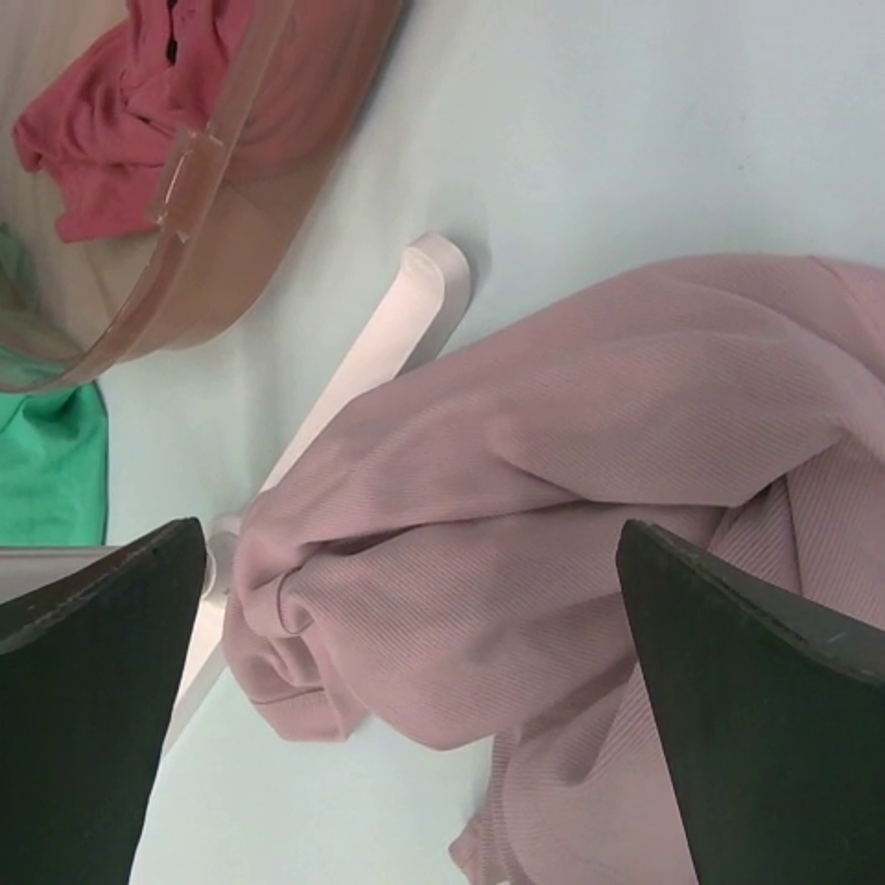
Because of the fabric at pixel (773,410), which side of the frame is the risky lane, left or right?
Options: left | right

right

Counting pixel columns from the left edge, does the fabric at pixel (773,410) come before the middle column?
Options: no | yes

no

